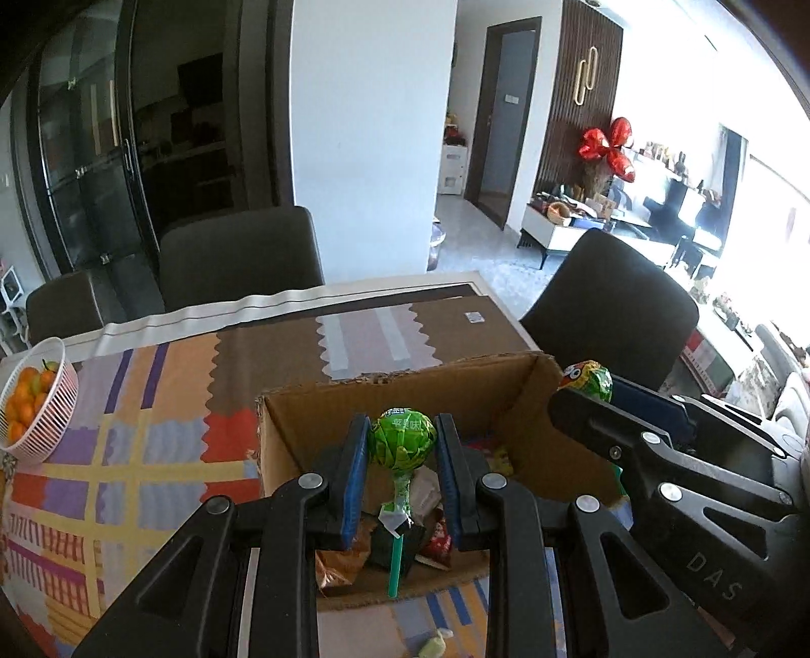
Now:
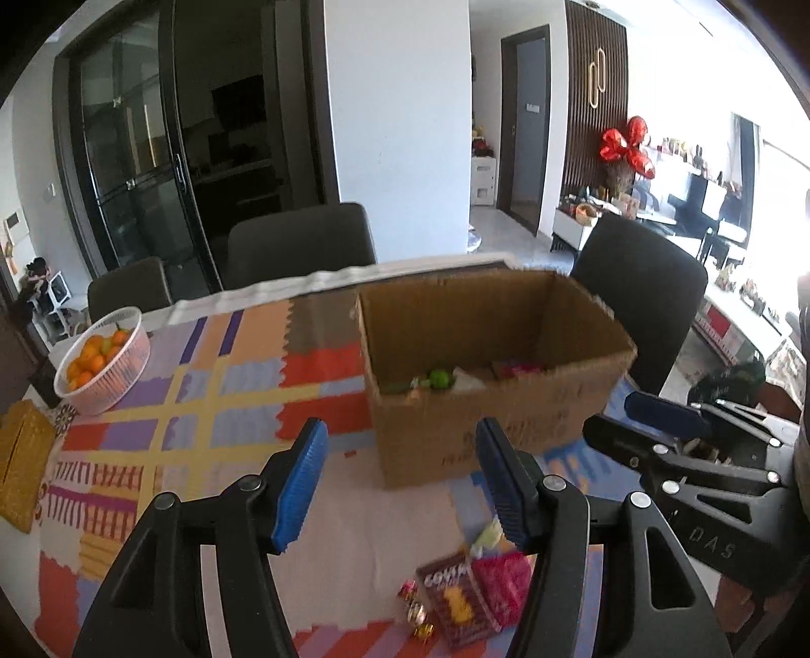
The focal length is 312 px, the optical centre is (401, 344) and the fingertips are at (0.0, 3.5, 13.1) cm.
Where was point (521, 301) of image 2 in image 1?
[490, 388]
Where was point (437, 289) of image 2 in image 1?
[373, 388]
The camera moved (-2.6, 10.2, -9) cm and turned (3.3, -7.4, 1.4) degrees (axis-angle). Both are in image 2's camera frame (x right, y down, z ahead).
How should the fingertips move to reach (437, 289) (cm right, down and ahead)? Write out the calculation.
Same point in image 1: (373, 388)
Lens distortion: small
Corrected for the turn = (373, 388) rotated by (-3.3, 7.4, -1.4) degrees = (415, 407)
Shift in y = 407 - 289 = 118 px
Pixels from centre = 407 - 344 = 63 px
Depth = (focal length * move down - pixels from centre * move ahead) / shift = (312 * 10.2 - 63 * (-9)) / 118 = (3182.4 - (-567)) / 118 = 3749.4 / 118 = 31.8 cm
Right of the camera = (x - centre x) * depth / focal length = (437 - 401) * 31.8 / 312 = 3.7 cm
Down from the camera = (y - centre y) * depth / focal length = (289 - 344) * 31.8 / 312 = -5.6 cm
Offset = (right, down, depth) - fingertips = (3.7, -5.6, 31.8) - (0.0, 3.5, 13.1) = (3.7, -9.1, 18.7) cm
If I closed now, would that point be between the fingertips? no
